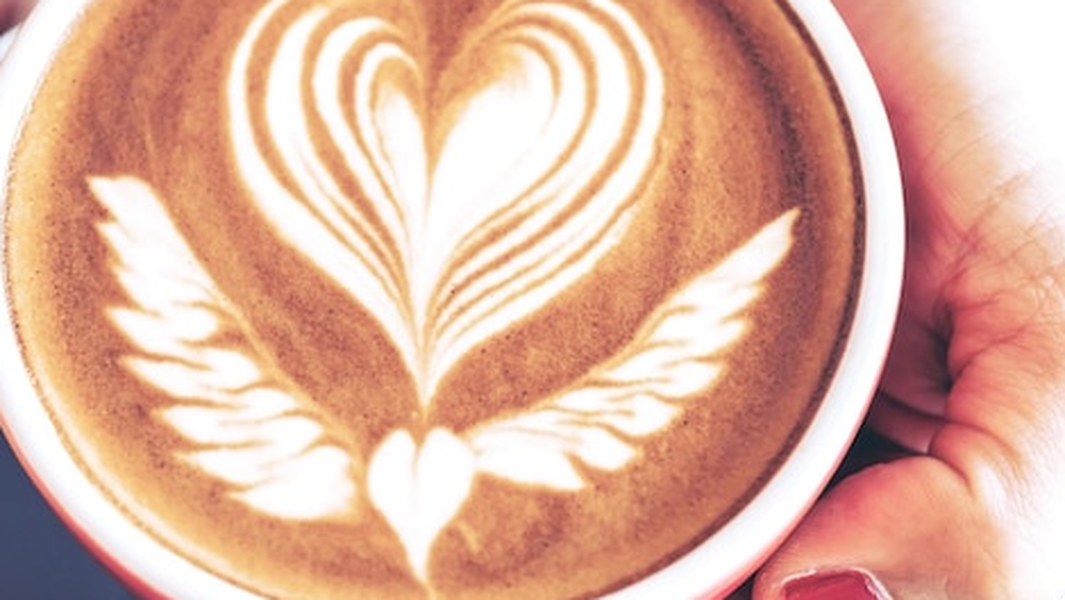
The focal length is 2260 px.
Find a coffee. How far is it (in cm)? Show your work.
Pixel: (434, 228)
Edge pixels: (5, 262), (857, 201)
Size in pixels = √((857 − 5)² + (262 − 201)²) = 854 px
Physical size ≈ 9.9 cm
Distance from the camera = focal length × physical size ÷ size in pixels = 2260 × 9.9 ÷ 854 = 26.2 cm
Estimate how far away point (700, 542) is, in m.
0.243
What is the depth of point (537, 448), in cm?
24.8
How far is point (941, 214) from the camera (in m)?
0.276
